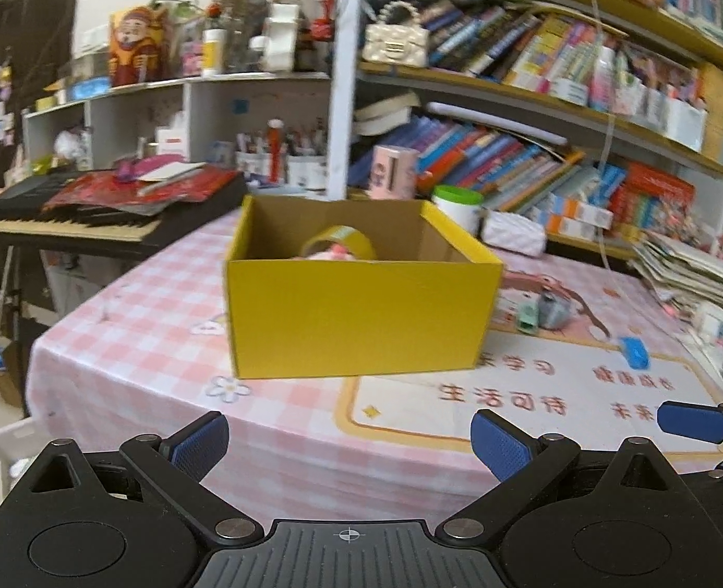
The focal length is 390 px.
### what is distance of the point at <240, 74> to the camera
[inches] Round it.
31 in

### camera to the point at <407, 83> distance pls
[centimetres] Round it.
80 cm

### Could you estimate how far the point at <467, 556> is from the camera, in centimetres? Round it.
5 cm

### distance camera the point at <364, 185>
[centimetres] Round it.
87 cm

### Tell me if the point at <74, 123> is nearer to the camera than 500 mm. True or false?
False

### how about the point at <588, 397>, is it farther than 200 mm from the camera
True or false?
True

